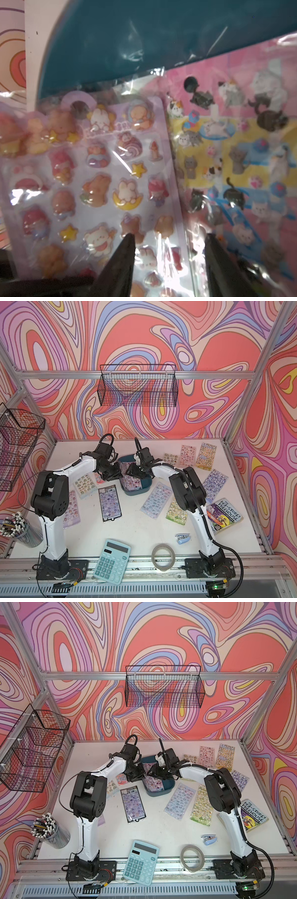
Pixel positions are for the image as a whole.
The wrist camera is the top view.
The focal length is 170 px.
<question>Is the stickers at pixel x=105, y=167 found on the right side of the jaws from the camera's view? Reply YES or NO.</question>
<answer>NO</answer>
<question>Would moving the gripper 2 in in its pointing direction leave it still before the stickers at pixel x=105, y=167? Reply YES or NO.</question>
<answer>NO</answer>
